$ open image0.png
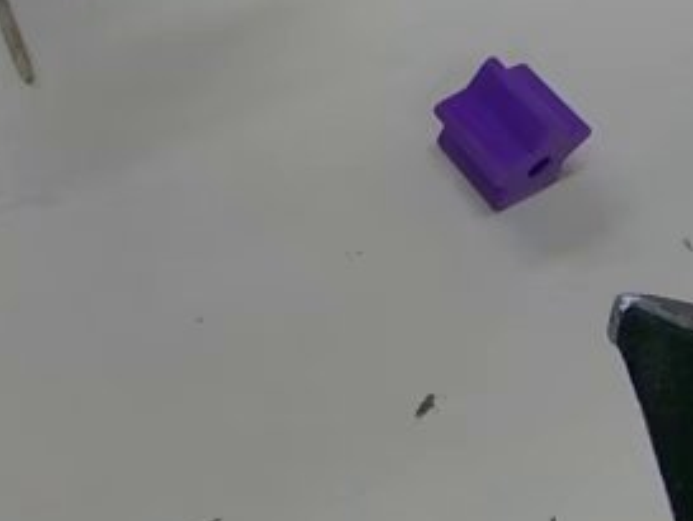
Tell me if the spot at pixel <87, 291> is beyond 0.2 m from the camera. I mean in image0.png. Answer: yes
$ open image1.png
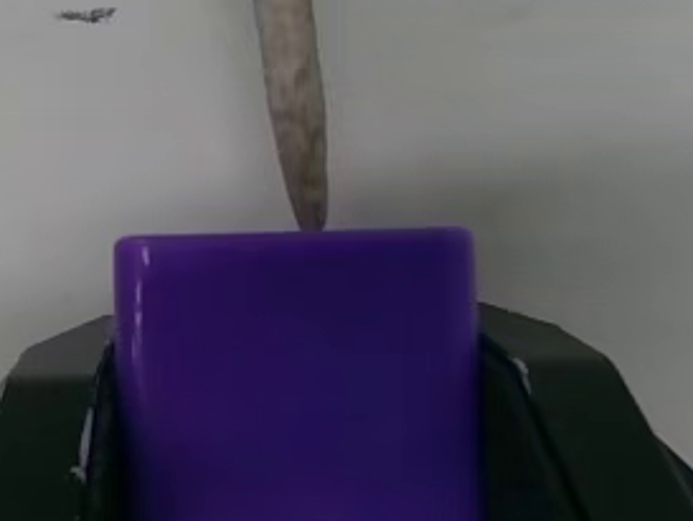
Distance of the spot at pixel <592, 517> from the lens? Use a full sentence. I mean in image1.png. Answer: The photo places the spot at pixel <592, 517> at a depth of 0.067 m.
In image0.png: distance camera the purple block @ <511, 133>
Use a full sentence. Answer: The camera sees the purple block @ <511, 133> at a depth of 0.282 m.
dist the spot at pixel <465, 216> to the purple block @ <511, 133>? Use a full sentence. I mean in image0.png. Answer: A string stretched from the spot at pixel <465, 216> to the purple block @ <511, 133> would measure 0.026 m.
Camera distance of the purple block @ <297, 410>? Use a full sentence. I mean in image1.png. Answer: In camera coordinates, the purple block @ <297, 410> has a depth of 0.077 m.
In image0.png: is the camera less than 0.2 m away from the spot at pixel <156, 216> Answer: no
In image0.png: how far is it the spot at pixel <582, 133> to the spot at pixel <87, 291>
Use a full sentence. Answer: A string stretched from the spot at pixel <582, 133> to the spot at pixel <87, 291> would measure 0.142 m.
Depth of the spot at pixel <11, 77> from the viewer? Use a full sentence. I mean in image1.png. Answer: Looking through the camera, the spot at pixel <11, 77> is about 0.100 m away.
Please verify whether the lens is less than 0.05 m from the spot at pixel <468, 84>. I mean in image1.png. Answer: no
